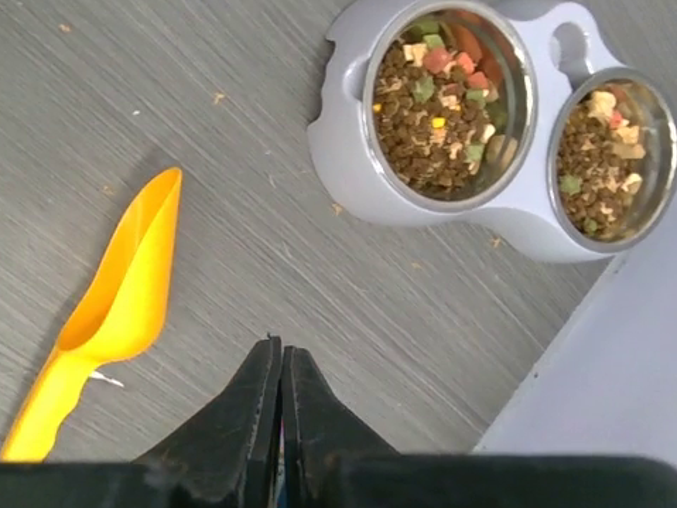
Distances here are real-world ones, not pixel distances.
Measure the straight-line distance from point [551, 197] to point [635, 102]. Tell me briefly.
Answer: Straight line: 4.5in.
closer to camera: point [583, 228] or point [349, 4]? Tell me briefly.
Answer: Point [349, 4], it seems.
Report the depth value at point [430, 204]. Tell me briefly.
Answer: Somewhere near 15.9in.
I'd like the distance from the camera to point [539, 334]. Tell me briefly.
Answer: Close to 21.0in.
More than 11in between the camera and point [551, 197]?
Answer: Yes
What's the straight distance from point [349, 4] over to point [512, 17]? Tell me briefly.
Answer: ~4.4in
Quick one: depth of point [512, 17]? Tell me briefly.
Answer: It's about 17.1in away.
